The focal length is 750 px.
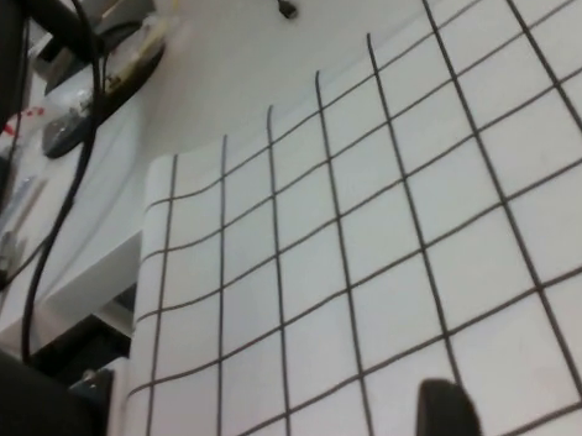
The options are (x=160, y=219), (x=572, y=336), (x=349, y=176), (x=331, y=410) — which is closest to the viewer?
(x=572, y=336)

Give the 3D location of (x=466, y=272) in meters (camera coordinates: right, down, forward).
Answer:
(0.074, 0.023, 0.315)

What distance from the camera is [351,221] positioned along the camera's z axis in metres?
0.383

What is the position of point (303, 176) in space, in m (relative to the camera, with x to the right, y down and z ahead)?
(0.007, -0.025, 0.437)

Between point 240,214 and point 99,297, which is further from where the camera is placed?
point 99,297

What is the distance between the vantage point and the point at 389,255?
35.1cm

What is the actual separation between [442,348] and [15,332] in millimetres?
385

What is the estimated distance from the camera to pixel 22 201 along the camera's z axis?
0.700 m

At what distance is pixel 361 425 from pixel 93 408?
19.3cm

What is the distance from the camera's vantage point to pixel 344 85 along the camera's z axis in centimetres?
46.5

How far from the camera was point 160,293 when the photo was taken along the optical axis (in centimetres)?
46.4

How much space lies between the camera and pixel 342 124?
44.1 cm

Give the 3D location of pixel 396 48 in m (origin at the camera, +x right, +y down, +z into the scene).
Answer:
(0.063, -0.101, 0.450)

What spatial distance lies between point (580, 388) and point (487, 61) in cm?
19.3

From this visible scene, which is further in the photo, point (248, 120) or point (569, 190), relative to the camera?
point (248, 120)

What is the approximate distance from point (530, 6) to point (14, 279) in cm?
44.3

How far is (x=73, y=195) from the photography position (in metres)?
0.615

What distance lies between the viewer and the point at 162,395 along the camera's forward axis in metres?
0.403

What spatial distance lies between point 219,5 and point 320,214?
13.60 inches

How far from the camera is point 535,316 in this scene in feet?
0.921

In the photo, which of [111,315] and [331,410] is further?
[111,315]

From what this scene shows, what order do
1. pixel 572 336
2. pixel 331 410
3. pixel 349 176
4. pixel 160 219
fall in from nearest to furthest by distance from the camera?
pixel 572 336 → pixel 331 410 → pixel 349 176 → pixel 160 219

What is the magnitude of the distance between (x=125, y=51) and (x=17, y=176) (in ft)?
0.543
